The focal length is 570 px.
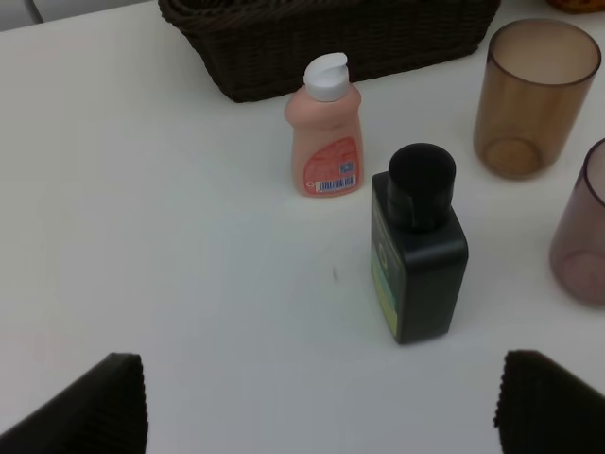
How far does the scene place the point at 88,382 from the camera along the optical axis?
0.317ft

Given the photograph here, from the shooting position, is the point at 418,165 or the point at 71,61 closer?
the point at 418,165

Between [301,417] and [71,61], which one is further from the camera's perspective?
[71,61]

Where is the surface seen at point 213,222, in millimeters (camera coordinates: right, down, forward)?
(-69, -2, 447)

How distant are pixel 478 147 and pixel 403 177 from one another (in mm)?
198

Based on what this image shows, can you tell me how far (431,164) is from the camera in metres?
0.275

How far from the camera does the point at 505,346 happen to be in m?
0.374

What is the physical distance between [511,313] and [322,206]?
0.157m

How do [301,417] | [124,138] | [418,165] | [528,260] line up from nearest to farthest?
1. [418,165]
2. [301,417]
3. [528,260]
4. [124,138]

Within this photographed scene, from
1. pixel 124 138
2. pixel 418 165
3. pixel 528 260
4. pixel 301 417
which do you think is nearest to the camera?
pixel 418 165

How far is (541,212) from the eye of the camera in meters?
0.433

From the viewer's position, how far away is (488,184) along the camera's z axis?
17.77 inches

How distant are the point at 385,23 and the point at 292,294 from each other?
0.240 meters

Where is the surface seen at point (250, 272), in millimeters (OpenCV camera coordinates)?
(-38, 35, 419)

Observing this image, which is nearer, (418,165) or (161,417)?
(418,165)

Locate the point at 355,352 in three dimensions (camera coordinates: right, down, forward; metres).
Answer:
(0.035, 0.084, 0.379)

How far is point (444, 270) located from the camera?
29.2cm

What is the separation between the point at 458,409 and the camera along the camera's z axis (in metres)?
0.353

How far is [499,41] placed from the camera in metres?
0.400

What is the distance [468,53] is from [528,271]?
23.1 cm

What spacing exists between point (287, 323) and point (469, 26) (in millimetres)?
305

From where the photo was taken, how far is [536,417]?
0.331 feet

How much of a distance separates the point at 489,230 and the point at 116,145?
1.037ft
